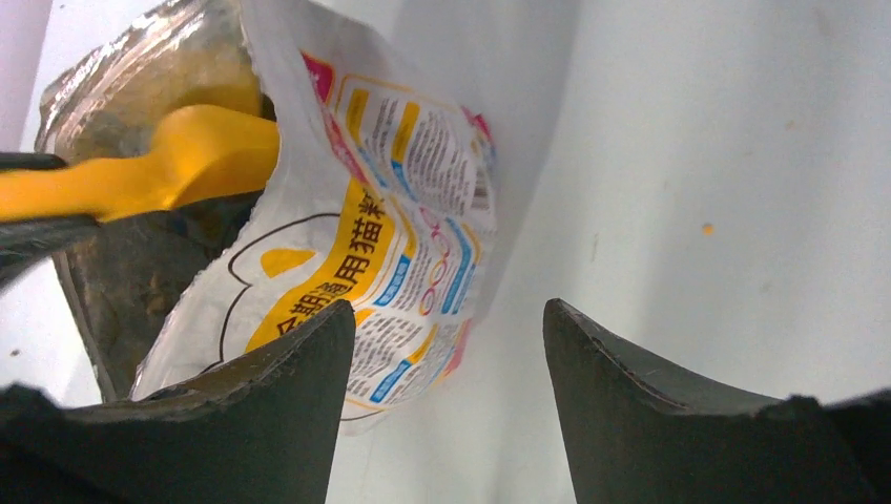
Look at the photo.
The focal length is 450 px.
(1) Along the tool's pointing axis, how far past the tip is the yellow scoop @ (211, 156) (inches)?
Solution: 3.8
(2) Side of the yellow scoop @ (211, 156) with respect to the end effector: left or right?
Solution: left
